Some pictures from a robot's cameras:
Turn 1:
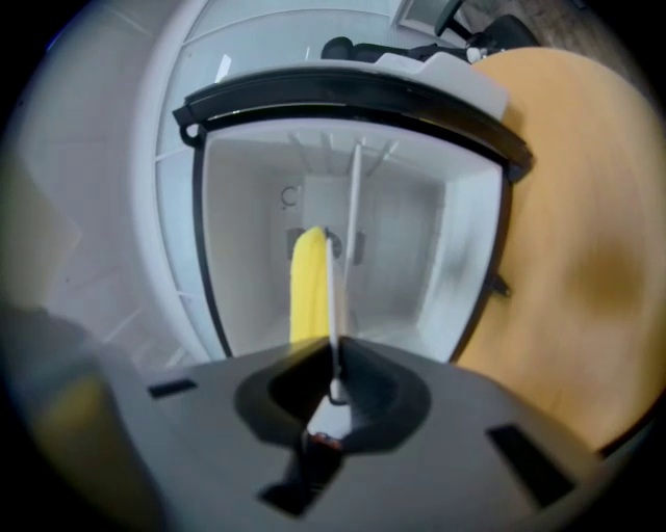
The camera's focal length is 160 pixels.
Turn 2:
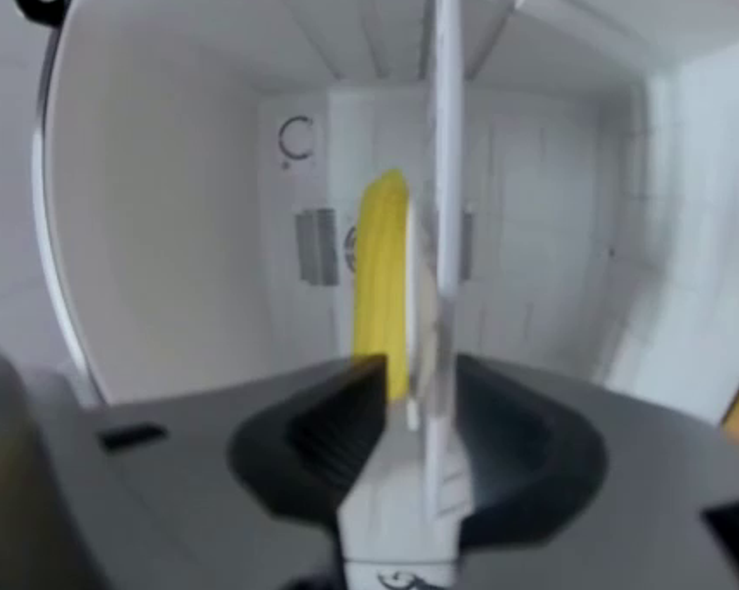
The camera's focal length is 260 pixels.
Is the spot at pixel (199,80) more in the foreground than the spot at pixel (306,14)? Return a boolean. False
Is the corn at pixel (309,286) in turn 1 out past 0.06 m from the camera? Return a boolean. True
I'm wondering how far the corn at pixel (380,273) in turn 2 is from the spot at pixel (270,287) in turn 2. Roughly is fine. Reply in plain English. 0.21 m or so.
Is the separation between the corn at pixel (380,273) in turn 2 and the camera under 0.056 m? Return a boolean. False
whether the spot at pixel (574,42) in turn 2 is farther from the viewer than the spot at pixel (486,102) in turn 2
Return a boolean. False
